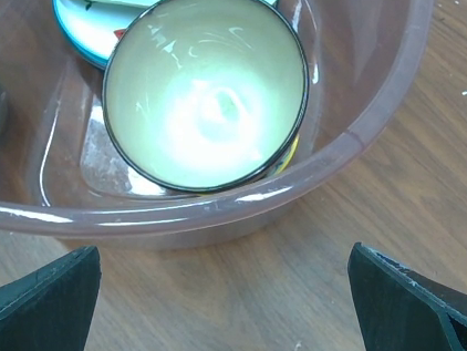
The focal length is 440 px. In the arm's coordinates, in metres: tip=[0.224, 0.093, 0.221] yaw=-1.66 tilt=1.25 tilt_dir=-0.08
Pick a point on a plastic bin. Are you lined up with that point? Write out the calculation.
Plastic bin: pixel (52, 176)
Spot straight below the gripper: (232, 322)
Gap right in the image ≈ -0.162 m
Gap up in the image ≈ 0.129 m
Image right, in the arm's axes = (cos(yaw), sin(yaw)) = (cos(-1.66), sin(-1.66)) = (-0.089, -0.996)
Image up, in the arm's axes = (-sin(yaw), cos(yaw)) = (0.996, -0.089)
Move = gap right × image right + gap up × image up = -0.162 × (-0.089, -0.996) + 0.129 × (0.996, -0.089) = (0.143, 0.150) m
New position = tip + move = (0.224, 0.093) + (0.143, 0.150) = (0.367, 0.243) m
Length of the move = √(0.143² + 0.150²) = 0.207 m
Lined up (within 0.02 m)? 0.207 ≥ 0.02, so no
